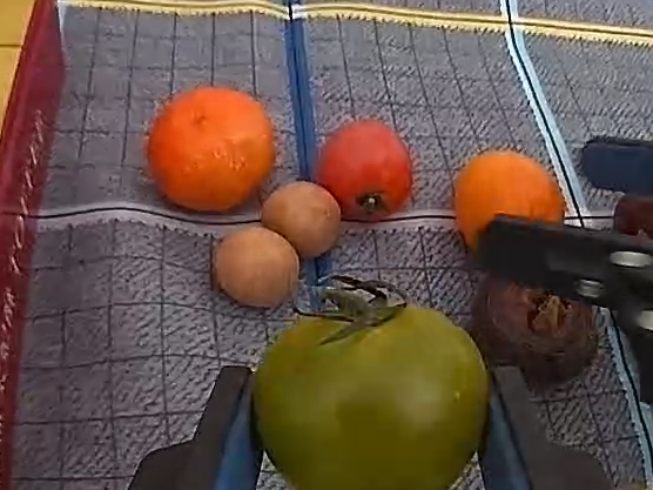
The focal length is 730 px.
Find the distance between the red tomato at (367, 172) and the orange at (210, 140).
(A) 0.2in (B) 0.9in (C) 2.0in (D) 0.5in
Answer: (C)
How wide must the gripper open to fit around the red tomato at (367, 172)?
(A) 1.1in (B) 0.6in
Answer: (A)
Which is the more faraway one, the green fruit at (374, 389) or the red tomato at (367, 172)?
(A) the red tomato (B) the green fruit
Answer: (A)
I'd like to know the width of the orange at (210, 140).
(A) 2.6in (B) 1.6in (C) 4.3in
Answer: (B)
